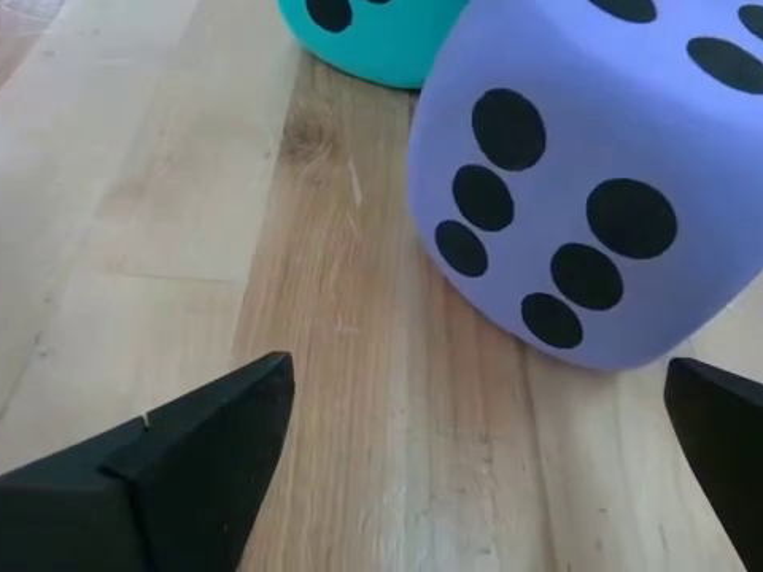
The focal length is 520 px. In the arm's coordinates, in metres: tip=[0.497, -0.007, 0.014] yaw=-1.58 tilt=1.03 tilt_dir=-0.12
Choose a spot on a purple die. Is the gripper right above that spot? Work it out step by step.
Purple die: pixel (642, 159)
Where the gripper would land: (458, 422)
Error right in the picture ≈ 0.017 m
Error up in the picture ≈ 0.019 m
Picture right, in the arm's axes = (cos(yaw), sin(yaw)) = (cos(-1.58), sin(-1.58)) = (-0.009, -1.000)
Picture up, in the arm's axes = (-sin(yaw), cos(yaw)) = (1.000, -0.009)
Move = error right · picture right + error up · picture up = 0.017 · (-0.009, -1.000) + 0.019 · (1.000, -0.009) = (0.019, -0.017) m
Target = tip + move = (0.497, -0.007) + (0.019, -0.017) = (0.516, -0.024) m
Length of the move = √(0.019² + (-0.017)²) = 0.025 m
Lined up (within 0.02 m)? 0.025 ≥ 0.02, so no
